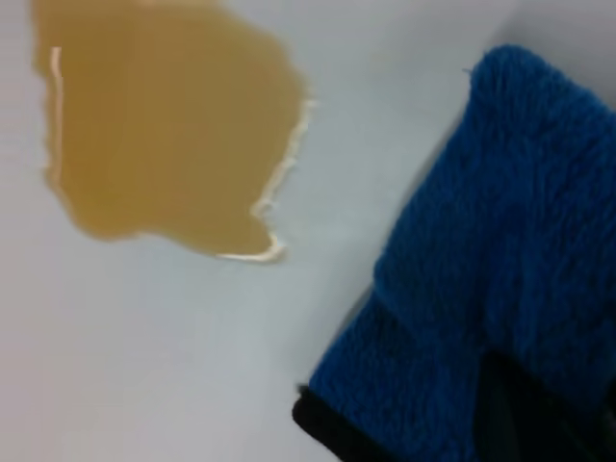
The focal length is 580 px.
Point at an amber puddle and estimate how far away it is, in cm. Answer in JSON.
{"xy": [174, 100], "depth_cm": 15.2}
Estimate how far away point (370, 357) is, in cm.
13.6
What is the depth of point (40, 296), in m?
0.172
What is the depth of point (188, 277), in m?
0.162
